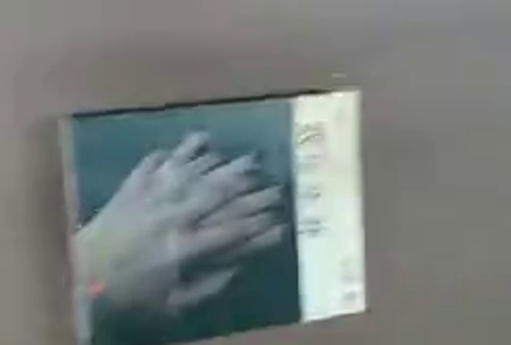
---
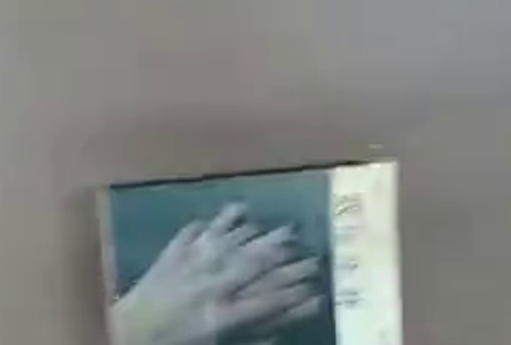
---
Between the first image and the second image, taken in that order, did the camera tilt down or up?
up

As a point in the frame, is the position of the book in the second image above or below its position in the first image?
below

